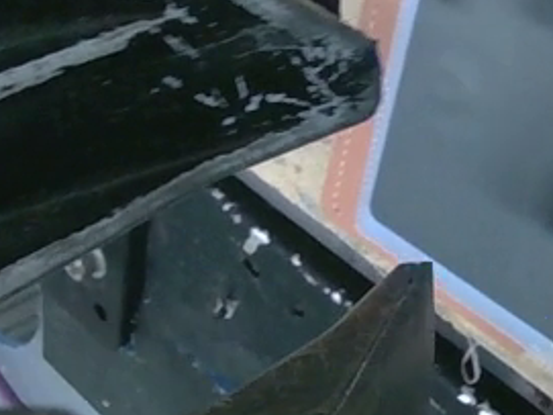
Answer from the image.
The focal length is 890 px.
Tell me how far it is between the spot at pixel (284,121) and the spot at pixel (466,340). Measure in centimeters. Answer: Straight line: 9 cm.
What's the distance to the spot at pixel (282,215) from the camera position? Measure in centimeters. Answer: About 24 cm.
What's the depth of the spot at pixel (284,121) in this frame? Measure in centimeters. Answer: Depth: 13 cm.
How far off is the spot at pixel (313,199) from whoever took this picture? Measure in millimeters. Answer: The depth is 223 mm.
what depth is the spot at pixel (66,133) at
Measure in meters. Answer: The spot at pixel (66,133) sits about 0.12 m away.
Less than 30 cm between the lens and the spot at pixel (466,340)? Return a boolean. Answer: true
